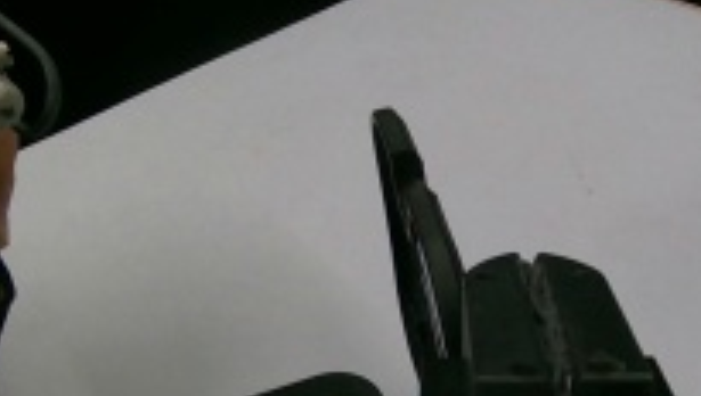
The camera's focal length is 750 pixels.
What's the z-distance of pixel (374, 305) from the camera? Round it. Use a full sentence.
The depth of pixel (374, 305) is 34 cm.
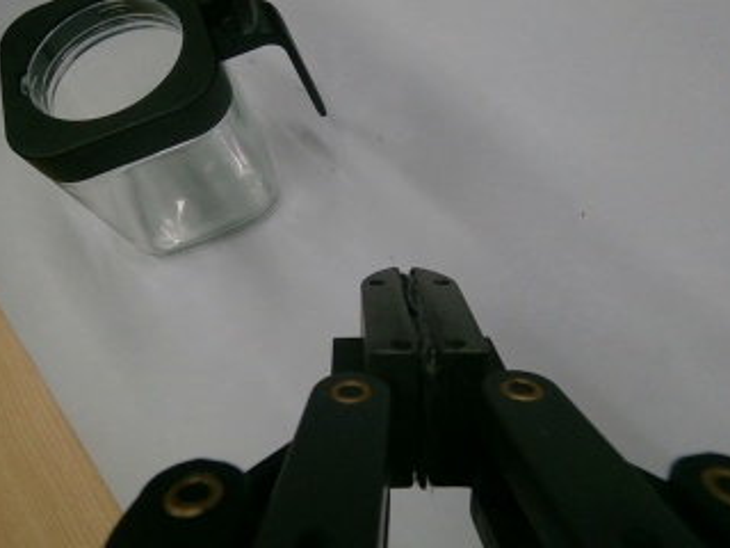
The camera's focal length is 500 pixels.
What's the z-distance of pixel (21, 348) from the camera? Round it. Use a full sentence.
The depth of pixel (21, 348) is 23 cm.
